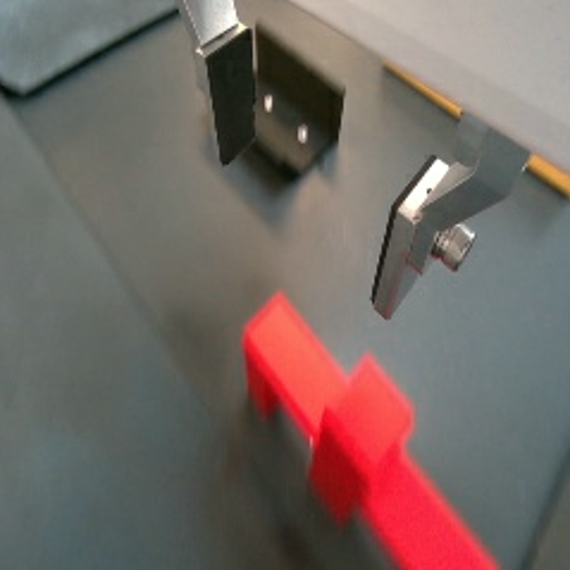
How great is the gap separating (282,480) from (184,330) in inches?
4.52

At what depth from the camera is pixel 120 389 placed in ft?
0.73

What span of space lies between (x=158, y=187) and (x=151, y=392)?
0.17m

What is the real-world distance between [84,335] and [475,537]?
27.0cm

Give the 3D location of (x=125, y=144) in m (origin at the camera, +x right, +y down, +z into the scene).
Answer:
(-0.164, -0.109, 0.381)

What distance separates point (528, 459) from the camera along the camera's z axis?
0.848 feet

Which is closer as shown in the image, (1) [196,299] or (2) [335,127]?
(1) [196,299]

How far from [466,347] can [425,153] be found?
0.17 metres

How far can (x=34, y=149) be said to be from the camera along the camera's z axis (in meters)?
0.35

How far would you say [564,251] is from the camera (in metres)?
0.34

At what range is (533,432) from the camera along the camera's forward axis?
0.874 ft

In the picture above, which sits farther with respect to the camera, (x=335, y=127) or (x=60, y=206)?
(x=335, y=127)

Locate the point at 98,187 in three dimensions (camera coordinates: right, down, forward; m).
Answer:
(-0.178, -0.070, 0.355)

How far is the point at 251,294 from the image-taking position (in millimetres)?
309

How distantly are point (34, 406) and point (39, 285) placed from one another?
8.3 cm

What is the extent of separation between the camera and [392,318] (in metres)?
0.30

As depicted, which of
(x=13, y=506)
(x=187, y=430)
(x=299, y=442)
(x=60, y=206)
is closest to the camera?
(x=13, y=506)

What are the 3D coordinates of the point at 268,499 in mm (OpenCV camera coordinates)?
(-10, 101, 233)

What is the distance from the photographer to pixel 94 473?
0.591 ft

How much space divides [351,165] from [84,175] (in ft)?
0.86

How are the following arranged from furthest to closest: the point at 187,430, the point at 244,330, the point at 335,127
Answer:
1. the point at 335,127
2. the point at 244,330
3. the point at 187,430

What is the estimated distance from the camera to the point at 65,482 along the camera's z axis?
0.557 feet

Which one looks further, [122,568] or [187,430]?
[187,430]
